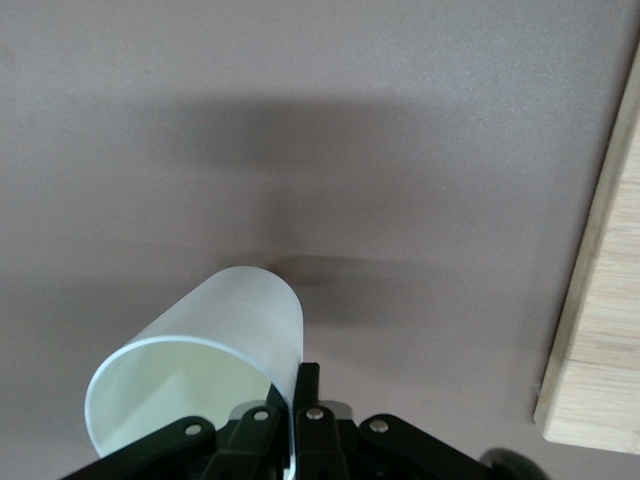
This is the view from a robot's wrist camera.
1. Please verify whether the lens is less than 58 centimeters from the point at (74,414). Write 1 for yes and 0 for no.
1
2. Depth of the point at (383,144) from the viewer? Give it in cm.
Roughly 19.0 centimeters
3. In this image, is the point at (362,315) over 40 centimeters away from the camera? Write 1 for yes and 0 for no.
0
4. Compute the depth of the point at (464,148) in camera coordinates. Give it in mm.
Roughly 185 millimeters
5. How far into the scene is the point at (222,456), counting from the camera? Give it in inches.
Roughly 3.6 inches
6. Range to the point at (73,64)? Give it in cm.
Roughly 19.6 centimeters
